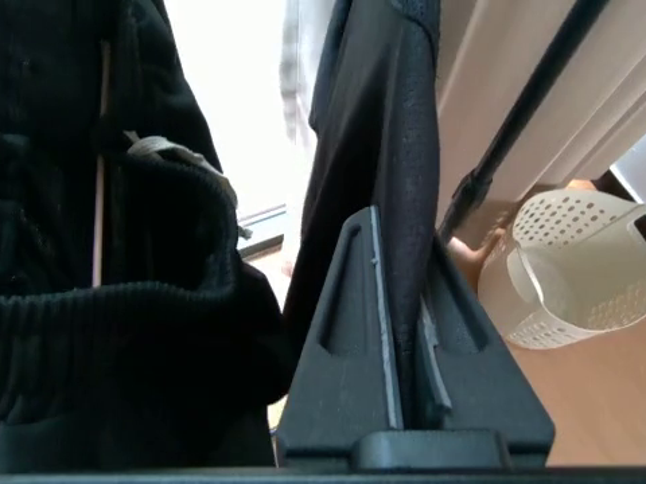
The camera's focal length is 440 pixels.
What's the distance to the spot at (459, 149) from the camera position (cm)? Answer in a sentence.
The range from the camera to the spot at (459, 149) is 88 cm.
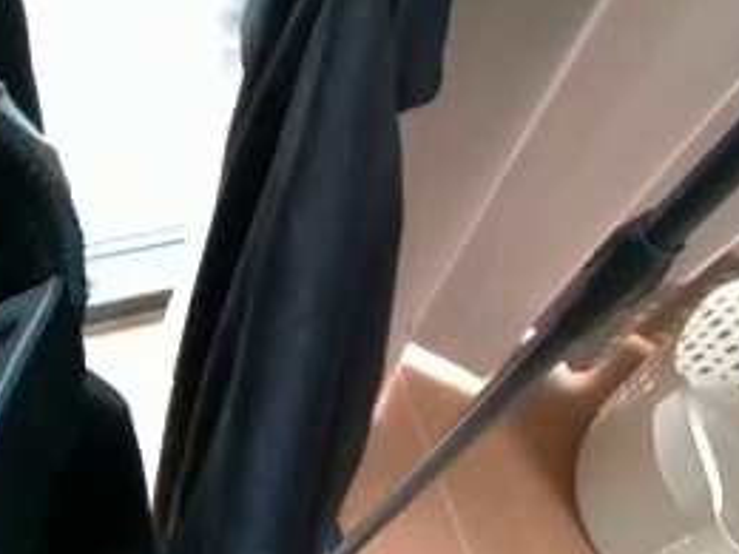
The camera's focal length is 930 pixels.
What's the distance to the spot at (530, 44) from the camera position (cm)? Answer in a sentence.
The range from the camera to the spot at (530, 44) is 66 cm.
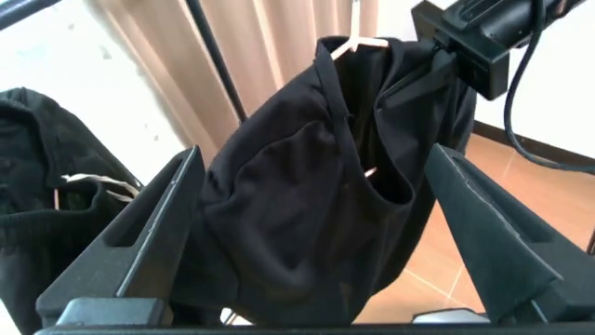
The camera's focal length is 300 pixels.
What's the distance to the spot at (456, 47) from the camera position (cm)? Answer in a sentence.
The range from the camera to the spot at (456, 47) is 29 cm.
